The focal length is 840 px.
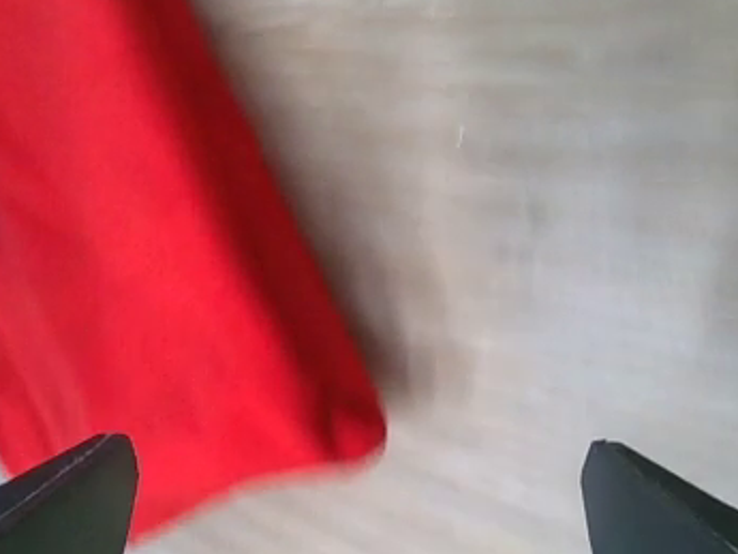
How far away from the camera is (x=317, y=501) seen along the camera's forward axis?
0.277 meters

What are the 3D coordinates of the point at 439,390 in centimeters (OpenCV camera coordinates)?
(1.9, 3.0, 22.1)

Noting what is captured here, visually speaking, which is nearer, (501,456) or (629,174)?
(629,174)

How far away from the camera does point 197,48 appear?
0.740ft

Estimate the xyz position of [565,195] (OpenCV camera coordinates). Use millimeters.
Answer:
(41, -17, 177)

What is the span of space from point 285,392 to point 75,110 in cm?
10.1

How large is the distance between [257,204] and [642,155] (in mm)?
102

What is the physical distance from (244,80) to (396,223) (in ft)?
0.196

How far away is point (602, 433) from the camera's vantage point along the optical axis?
7.47 inches

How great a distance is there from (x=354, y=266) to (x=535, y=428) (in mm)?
65

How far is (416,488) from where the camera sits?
9.48 inches

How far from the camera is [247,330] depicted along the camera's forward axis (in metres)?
0.221

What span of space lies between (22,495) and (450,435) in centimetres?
13.5

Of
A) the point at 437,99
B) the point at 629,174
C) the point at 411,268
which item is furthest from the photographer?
the point at 411,268

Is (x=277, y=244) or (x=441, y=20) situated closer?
(x=441, y=20)

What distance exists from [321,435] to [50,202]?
0.129 m

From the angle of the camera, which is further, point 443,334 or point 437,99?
point 443,334

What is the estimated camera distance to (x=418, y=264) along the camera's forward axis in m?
0.211

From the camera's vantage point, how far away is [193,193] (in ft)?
0.720

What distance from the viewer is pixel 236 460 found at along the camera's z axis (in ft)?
0.801

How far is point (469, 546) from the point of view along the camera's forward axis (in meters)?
0.234

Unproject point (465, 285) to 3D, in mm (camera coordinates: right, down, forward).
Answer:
(23, 2, 203)

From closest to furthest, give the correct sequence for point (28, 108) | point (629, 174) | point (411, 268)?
1. point (629, 174)
2. point (411, 268)
3. point (28, 108)
